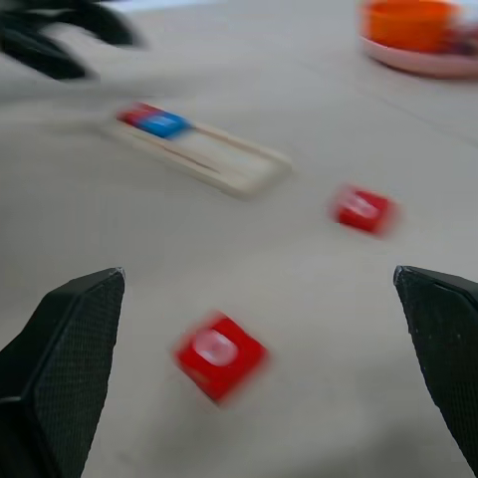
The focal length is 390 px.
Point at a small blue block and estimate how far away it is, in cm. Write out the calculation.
Position in the image: (164, 124)
Opposite edges: (145, 118), (183, 131)
Size in the image = sqrt((183 - 145)^2 + (131 - 118)^2) = 40 px
Real size ≈ 3.5 cm
Distance = focal length * real size / size in the image = 390 * 3.5 / 40 = 34.1 cm
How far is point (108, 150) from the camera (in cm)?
31.1
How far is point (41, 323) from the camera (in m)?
0.067
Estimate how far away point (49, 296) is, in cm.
7.5
